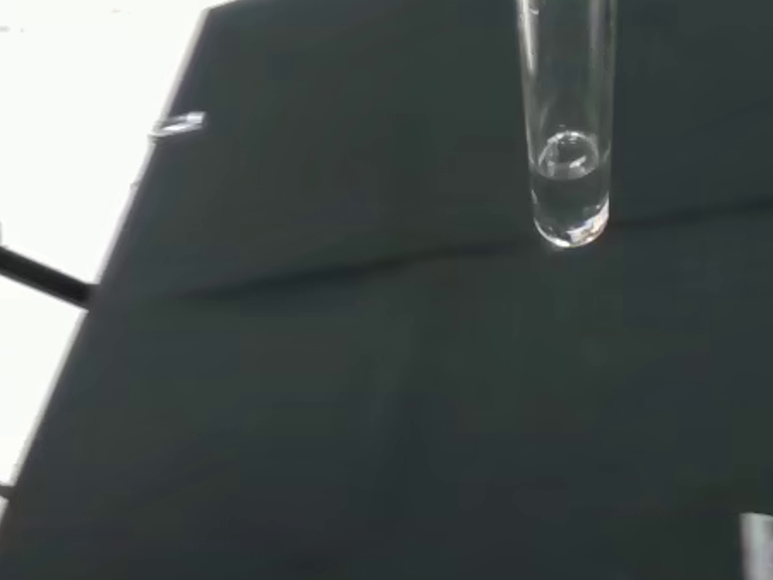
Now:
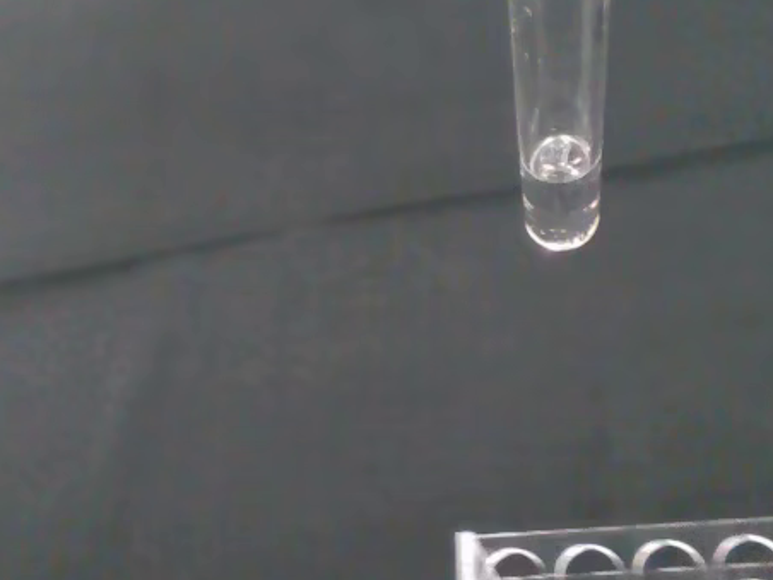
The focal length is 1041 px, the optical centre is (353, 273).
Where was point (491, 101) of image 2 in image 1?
[757, 115]
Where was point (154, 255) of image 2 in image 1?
[419, 256]
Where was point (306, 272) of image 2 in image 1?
[568, 275]
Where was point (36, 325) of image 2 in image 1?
[311, 316]
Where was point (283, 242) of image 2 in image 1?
[543, 246]
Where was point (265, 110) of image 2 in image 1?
[523, 123]
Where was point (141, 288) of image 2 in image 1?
[407, 285]
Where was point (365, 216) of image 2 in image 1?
[626, 223]
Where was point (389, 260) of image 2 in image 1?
[652, 266]
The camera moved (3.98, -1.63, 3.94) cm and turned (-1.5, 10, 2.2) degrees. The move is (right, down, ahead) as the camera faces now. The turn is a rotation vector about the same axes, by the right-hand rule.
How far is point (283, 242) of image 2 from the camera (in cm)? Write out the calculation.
Match in image 1: (543, 246)
Lens distortion: small
Without the rotation = (543, 246) rotated by (1.5, -10, -2.2) degrees = (358, 216)
Shift in x = 358 - 283 = 75 px
Pixels from centre = 358 - 353 = 5 px
Depth = (focal length · move right - pixels from centre · move ahead) / shift = (1041 · 3.98 - 5 · 3.94) / 75 = (4143.18 - 19.7) / 75 = 4123.48 / 75 = 55.0 cm
